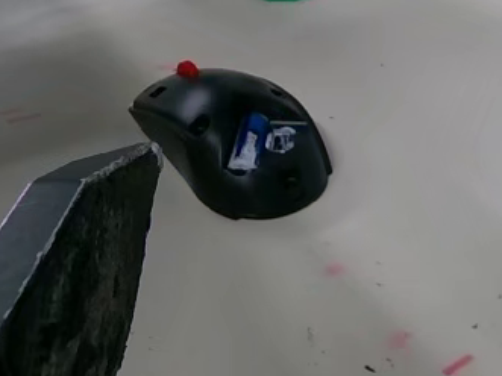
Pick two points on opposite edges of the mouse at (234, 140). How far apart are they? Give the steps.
Actual size ≈ 6.0 cm
Endpoints: (186, 181), (290, 95)
Size in pixels = √((290 − 186)² + (181 − 95)²) = 135 px
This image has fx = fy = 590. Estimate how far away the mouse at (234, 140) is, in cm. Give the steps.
Distance = focal length × actual size / size in pixels = 590 × 6.0 / 135 = 26.2 cm
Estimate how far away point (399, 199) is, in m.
0.24
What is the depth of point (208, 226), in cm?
23.2
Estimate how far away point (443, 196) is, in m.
0.24
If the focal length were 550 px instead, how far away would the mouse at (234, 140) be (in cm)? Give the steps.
Distance = focal length × actual size / size in pixels = 550 × 6.0 / 135 = 24.4 cm
